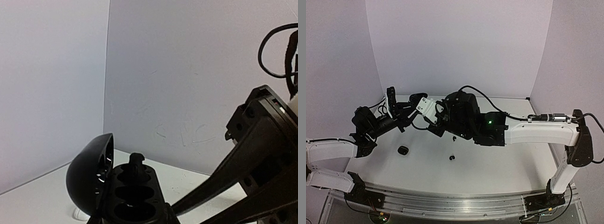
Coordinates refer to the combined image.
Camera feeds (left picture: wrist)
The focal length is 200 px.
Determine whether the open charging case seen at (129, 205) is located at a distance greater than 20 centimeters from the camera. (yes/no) No.
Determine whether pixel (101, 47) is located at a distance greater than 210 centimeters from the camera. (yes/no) No.
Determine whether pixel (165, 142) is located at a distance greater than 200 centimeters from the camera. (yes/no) No.
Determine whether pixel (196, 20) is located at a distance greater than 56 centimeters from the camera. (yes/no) Yes.
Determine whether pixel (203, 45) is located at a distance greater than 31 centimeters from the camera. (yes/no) Yes.
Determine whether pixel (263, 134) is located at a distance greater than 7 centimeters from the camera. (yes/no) Yes.
